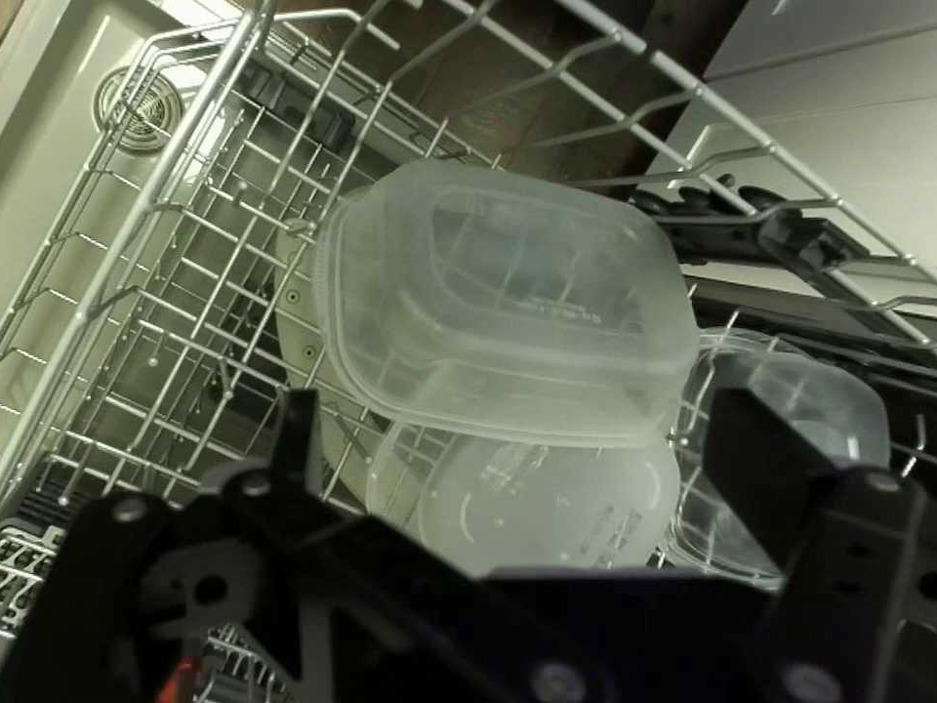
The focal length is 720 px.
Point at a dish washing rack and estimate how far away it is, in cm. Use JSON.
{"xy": [86, 310], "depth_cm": 27.0}
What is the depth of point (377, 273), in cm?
34.5
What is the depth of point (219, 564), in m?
0.11
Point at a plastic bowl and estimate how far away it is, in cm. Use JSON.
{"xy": [507, 293], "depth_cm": 34.7}
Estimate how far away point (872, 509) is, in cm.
10.9
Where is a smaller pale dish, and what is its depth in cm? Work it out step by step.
Position in the image: (547, 507)
Edges: (364, 494), (672, 514)
Apparent size = √((672 − 364)² + (514 − 494)²) = 309 px
Physical size ≈ 17.5 cm
Depth = focal length × physical size / apparent size = 720 × 17.5 / 309 = 40.8 cm
